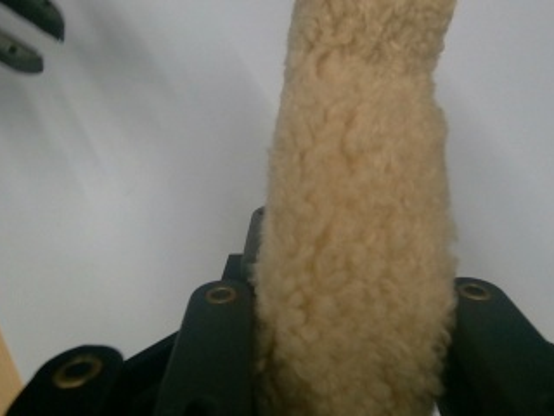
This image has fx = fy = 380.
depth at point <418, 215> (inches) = 2.7
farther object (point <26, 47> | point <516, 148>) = point <516, 148>
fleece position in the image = <355, 215>
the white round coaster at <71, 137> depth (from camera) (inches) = No white round coaster in this image
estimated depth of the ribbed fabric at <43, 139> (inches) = Not in view
